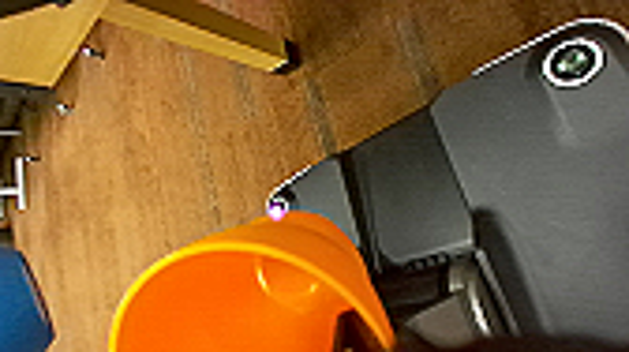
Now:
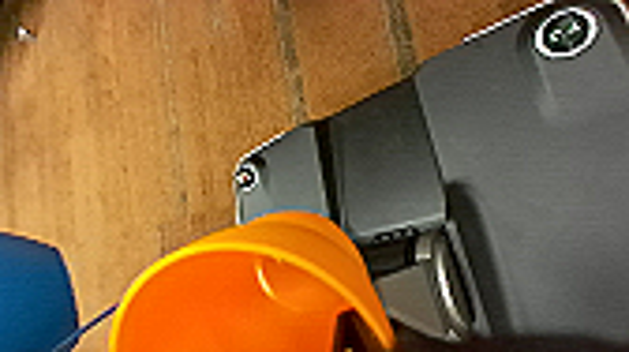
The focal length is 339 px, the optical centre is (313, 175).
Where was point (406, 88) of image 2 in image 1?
[421, 117]
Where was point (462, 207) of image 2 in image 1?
[489, 233]
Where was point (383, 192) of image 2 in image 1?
[411, 219]
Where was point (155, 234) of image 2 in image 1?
hidden
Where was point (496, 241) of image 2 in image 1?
[526, 265]
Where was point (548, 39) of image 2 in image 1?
[556, 69]
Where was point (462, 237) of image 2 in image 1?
[492, 264]
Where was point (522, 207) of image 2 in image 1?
[548, 231]
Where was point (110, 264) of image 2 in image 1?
hidden
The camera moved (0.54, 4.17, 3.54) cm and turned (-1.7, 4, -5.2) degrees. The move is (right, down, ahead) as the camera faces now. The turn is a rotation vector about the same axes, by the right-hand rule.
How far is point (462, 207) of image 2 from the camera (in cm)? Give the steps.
Same point in image 1: (489, 233)
Lens distortion: small
Corrected for the turn = (489, 233) rotated by (1.7, -4, 5.2) degrees = (454, 235)
Parallax in y = 235 − 207 = 28 px
Pixels from centre = 235 − 175 = 60 px
Depth = (focal length × move down − pixels from centre × move ahead) / parallax = (339 × 4.17 − 60 × 3.54) / 28 = (1413.63 − 212.4) / 28 = 1201.23 / 28 = 42.9 cm
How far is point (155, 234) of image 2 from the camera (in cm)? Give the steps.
Same point in image 1: hidden, so can't triangulate
Estimated depth ≈ 134.0 cm
